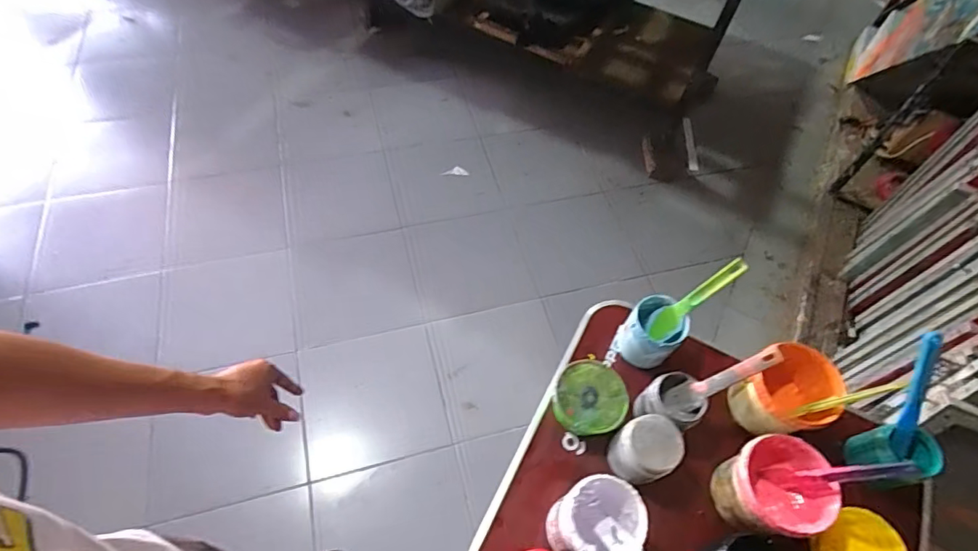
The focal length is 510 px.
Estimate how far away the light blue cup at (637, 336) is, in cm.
86.8
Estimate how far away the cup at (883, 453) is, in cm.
77.7
